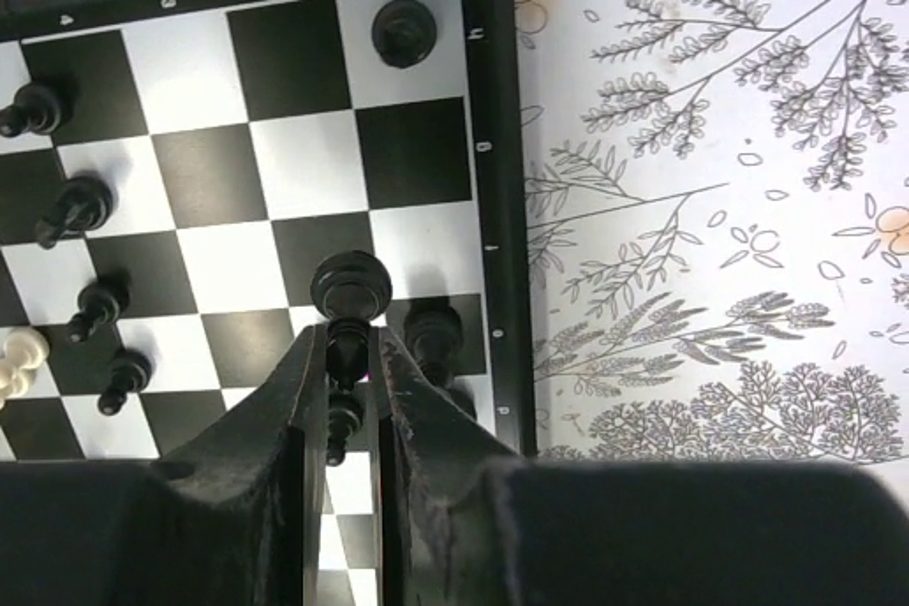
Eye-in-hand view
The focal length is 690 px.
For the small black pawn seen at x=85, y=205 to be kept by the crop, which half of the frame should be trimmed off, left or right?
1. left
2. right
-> 2
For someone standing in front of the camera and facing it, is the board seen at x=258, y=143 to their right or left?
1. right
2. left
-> 1
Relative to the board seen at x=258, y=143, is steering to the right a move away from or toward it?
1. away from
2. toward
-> 1
